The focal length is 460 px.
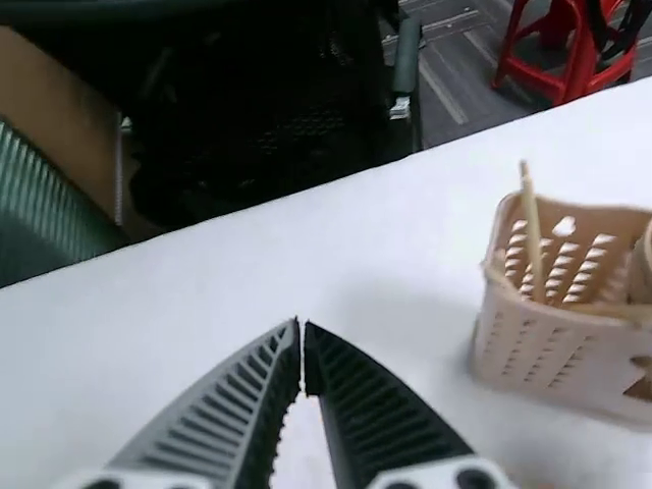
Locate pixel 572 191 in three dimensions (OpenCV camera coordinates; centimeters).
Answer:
(23.5, -5.1, 44.3)

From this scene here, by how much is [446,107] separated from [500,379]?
1.237 m

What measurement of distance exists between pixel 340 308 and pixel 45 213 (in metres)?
0.831

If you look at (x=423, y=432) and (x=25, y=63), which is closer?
(x=423, y=432)

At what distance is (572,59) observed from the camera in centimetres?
122.7

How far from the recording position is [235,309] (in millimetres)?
439

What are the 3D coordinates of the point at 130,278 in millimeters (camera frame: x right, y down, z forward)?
(-204, 36, 480)

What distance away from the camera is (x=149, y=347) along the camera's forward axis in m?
0.435

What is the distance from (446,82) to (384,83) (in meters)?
0.894

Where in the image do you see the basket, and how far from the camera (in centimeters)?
(550,326), 25.1 centimeters

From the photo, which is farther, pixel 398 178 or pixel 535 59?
pixel 535 59

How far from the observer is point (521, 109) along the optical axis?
4.547 ft

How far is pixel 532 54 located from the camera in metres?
1.474

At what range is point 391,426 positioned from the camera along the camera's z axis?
9.2cm

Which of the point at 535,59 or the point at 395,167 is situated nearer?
the point at 395,167

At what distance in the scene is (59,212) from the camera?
101.9cm

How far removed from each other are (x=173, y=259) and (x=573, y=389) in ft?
1.240

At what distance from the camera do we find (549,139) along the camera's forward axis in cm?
48.0
